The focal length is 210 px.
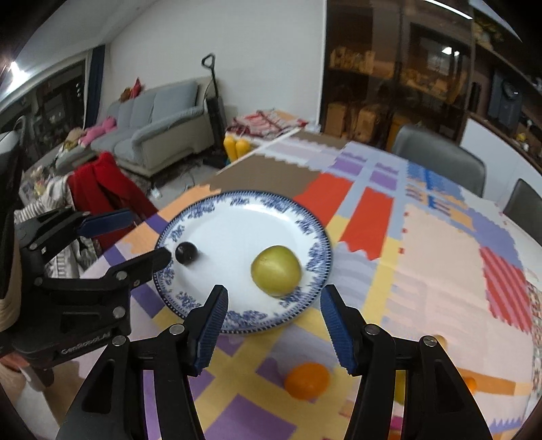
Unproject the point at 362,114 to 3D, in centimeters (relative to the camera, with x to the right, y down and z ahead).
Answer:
(54.2, -73.6, 105.4)

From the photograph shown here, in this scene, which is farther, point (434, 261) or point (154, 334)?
point (434, 261)

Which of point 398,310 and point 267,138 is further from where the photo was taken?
point 267,138

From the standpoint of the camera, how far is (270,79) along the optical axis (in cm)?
135.6

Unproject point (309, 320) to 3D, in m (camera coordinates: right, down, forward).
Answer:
(0.035, 0.087, 0.194)

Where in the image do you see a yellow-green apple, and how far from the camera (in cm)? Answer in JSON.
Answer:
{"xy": [276, 271], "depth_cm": 18.3}

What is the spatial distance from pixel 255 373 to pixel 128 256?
22.7 centimetres

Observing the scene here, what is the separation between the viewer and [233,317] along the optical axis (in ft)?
0.60

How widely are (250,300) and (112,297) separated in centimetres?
13.8

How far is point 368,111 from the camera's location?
102.6cm

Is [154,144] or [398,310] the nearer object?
[398,310]

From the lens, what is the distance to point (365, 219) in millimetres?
304

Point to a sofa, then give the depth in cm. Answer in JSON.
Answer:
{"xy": [159, 122], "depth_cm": 135.8}

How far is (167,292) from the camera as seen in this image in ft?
0.64

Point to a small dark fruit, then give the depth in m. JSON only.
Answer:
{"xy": [186, 252], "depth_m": 0.223}

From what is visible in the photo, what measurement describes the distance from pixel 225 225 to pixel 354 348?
24.3 cm

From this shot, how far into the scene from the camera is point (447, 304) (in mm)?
191

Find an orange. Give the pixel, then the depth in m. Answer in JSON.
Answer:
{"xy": [307, 381], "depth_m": 0.130}

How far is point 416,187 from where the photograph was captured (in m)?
0.39

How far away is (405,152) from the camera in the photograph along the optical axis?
1.717 feet

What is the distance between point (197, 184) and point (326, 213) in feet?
5.42
